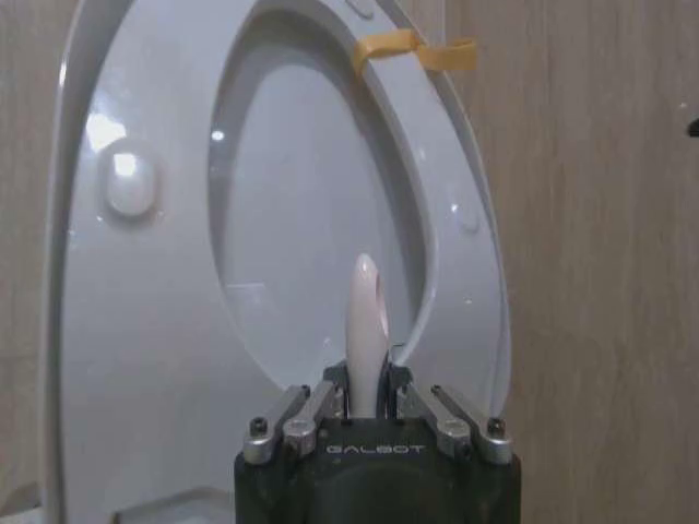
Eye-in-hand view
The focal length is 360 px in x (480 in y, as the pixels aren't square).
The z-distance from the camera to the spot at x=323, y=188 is 371mm.
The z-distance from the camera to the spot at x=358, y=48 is 379mm.
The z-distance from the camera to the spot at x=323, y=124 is 384mm.
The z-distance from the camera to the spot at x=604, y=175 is 573mm.
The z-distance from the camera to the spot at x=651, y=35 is 519mm.
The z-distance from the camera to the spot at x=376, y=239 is 386mm.
